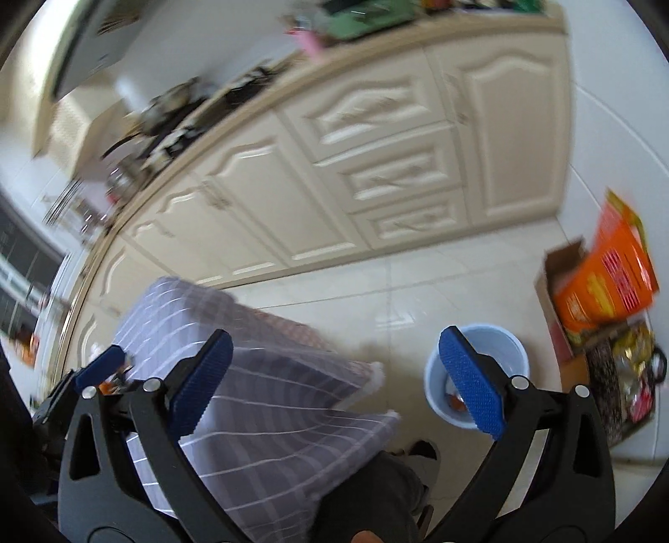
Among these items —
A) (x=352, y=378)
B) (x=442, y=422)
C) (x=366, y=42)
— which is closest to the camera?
(x=352, y=378)

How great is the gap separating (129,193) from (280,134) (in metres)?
1.34

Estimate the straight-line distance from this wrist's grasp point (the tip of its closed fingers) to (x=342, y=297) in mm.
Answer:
977

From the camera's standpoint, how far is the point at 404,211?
857 millimetres

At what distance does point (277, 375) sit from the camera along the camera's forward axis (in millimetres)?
295

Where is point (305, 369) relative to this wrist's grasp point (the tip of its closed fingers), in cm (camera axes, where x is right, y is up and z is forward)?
(-4.2, -11.2, 19.4)

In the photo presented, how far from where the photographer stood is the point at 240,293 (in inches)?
56.68

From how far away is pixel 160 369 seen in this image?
261 mm

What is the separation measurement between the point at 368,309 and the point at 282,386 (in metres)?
0.74

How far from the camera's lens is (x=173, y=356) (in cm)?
26.1

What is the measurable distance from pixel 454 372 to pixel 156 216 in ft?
4.13

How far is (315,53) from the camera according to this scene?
0.73 metres

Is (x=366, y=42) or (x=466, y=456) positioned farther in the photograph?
(x=466, y=456)

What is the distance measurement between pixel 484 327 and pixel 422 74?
0.61 meters

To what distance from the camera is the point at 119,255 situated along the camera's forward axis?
42.32 inches

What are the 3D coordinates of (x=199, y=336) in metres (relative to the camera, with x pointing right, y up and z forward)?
(-0.166, -0.095, 0.273)

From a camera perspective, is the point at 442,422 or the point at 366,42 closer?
the point at 366,42

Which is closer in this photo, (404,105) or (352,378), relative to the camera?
(352,378)

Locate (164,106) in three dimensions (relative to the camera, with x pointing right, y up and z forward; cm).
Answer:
(-72.6, 64.1, 76.4)

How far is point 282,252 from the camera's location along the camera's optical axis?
1.13m

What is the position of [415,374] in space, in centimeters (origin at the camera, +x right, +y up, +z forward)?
(26.8, -39.2, 78.0)

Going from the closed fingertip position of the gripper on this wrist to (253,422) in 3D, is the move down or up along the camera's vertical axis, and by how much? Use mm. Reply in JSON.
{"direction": "down", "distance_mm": 137}

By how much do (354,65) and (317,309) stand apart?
37.01 inches

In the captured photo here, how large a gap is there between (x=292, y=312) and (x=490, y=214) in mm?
944

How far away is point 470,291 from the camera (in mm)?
845

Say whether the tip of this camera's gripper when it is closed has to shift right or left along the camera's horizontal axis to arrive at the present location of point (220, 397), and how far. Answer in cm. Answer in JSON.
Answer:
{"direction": "left", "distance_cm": 11.4}

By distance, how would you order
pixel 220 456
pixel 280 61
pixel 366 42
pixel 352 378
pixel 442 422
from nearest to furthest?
pixel 220 456 < pixel 352 378 < pixel 366 42 < pixel 442 422 < pixel 280 61
